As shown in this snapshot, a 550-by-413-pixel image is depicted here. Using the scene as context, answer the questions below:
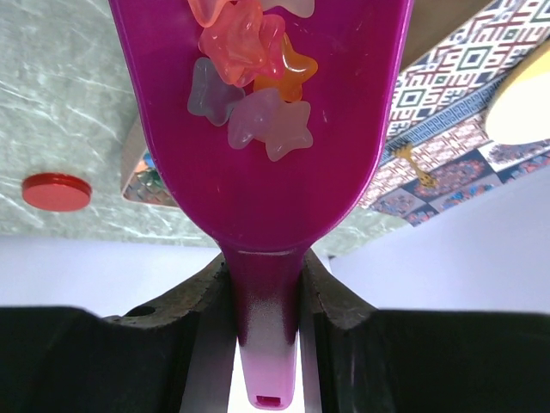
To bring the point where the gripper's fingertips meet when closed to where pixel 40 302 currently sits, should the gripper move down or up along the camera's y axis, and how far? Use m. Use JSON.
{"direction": "down", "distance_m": 0.118}

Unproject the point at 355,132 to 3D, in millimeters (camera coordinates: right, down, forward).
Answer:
(17, -17, 80)

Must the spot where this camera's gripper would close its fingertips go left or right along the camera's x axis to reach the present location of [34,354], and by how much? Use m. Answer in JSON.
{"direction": "left", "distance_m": 0.018}

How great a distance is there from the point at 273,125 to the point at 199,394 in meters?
0.063

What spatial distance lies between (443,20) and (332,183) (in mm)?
188

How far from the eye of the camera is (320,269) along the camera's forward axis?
0.345 feet

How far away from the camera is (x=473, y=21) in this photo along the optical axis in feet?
0.878

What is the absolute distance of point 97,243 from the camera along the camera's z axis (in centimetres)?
52.2

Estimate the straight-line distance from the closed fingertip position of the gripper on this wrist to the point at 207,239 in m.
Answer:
0.445

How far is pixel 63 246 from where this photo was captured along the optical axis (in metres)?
0.510

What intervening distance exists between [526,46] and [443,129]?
116 mm

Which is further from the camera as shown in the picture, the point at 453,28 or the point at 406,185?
the point at 406,185

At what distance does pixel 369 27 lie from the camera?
0.069 m

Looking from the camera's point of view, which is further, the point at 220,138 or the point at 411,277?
the point at 411,277

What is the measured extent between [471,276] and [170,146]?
659mm

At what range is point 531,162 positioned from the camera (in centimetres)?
52.4

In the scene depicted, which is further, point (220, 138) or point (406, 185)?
point (406, 185)

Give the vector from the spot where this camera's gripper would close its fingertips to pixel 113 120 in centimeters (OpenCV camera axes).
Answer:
(-14.2, -9.2, 14.3)

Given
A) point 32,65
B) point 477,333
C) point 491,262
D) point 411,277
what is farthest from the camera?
point 411,277

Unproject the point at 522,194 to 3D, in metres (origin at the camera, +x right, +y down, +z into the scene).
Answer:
(0.408, -0.017, 0.568)

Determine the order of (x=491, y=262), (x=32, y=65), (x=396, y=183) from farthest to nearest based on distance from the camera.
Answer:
(x=491, y=262) → (x=396, y=183) → (x=32, y=65)

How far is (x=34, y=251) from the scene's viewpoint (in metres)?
0.491

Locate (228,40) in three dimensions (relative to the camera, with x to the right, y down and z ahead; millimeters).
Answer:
(-12, -36, 73)

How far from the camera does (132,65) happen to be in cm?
7.3

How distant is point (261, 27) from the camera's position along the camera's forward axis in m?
0.072

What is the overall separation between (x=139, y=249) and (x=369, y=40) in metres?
0.562

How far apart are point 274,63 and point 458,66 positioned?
0.303 metres
